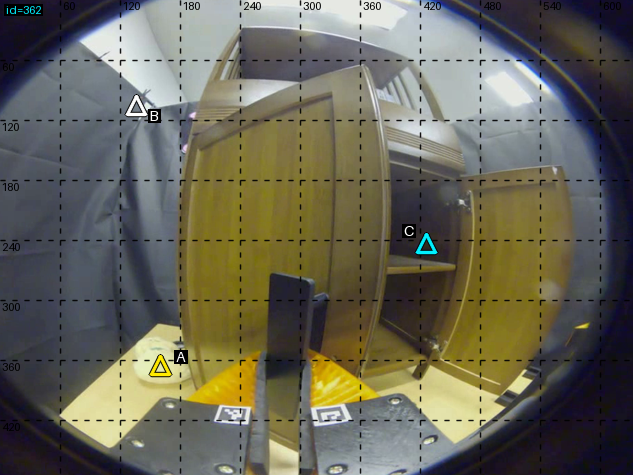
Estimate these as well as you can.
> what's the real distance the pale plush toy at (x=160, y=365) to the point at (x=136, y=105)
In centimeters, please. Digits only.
149.2
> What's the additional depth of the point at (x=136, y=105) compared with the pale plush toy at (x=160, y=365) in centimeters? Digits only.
42.2
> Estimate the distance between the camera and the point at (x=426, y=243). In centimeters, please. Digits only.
53.1
